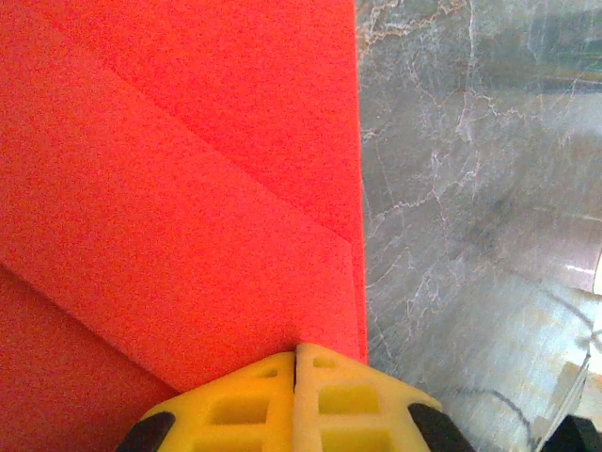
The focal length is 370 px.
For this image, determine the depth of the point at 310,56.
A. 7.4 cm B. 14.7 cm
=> A
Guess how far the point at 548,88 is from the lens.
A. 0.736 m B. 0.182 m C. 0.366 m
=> B
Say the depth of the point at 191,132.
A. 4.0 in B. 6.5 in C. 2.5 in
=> C
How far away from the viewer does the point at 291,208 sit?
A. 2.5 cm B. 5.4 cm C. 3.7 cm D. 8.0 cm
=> D
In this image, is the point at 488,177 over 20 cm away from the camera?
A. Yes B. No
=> B
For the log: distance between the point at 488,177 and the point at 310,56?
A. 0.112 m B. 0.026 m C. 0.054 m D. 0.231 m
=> A
